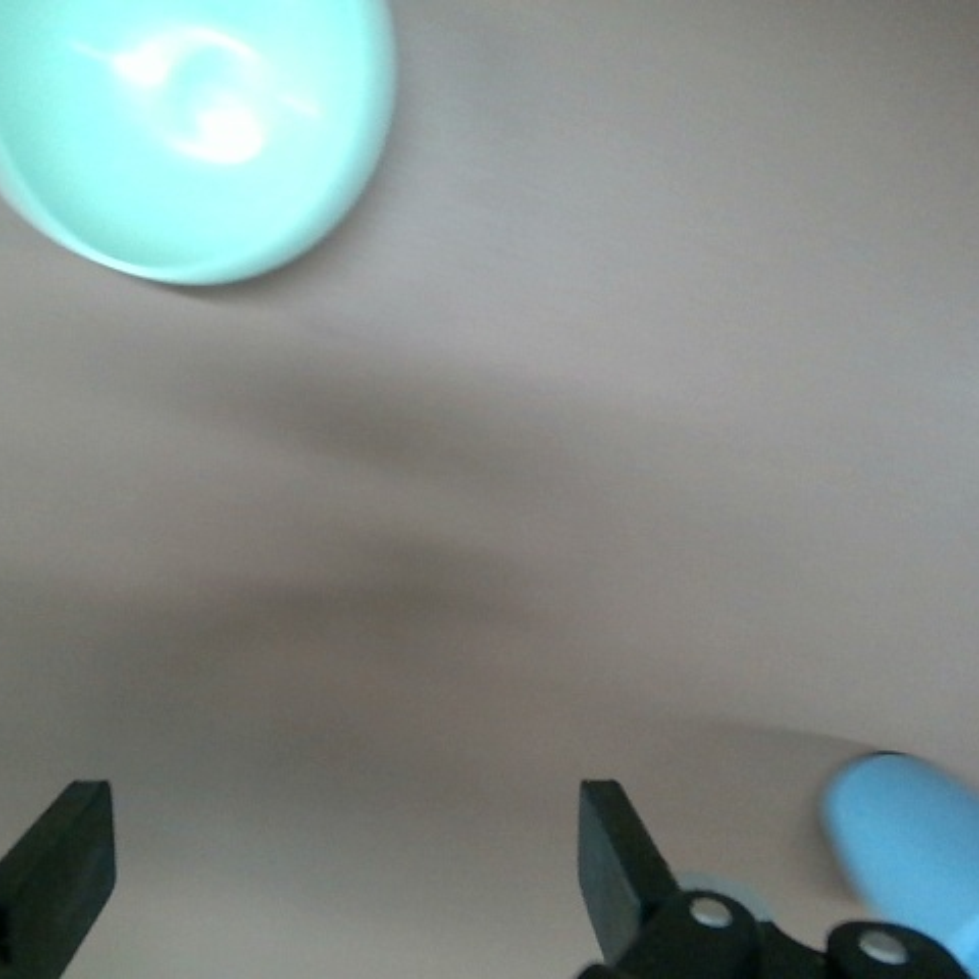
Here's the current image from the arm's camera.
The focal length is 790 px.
the greyer blue cup near column 937, row 857 left or right of hand:
Right.
fingertip plane to the greyer blue cup near column 937, row 857:
15 cm.
jaw tip to the pale green bowl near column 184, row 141 distance:
25 cm.
